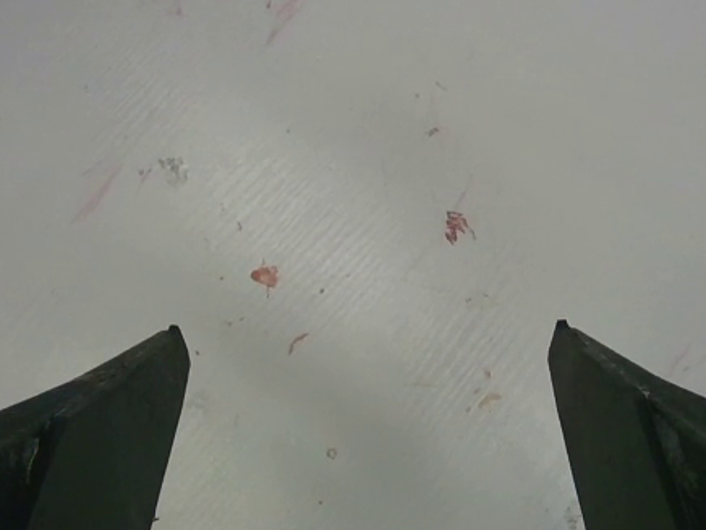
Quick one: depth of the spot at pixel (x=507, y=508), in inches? 10.5
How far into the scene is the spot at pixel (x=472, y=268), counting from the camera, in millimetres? 293
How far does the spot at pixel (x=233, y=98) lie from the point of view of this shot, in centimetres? 32.5
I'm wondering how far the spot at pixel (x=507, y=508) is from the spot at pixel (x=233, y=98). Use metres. 0.233
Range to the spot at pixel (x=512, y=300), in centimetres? 28.8
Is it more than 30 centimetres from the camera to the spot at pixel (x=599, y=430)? Nope
